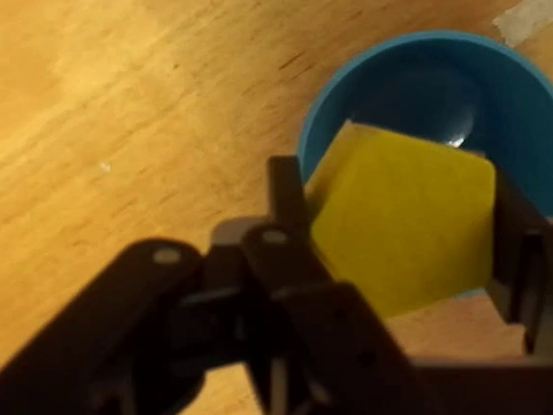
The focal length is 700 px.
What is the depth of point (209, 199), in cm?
31.4
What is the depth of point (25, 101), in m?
0.322
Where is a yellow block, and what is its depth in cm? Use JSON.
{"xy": [401, 189], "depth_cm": 14.7}
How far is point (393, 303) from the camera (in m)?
0.144
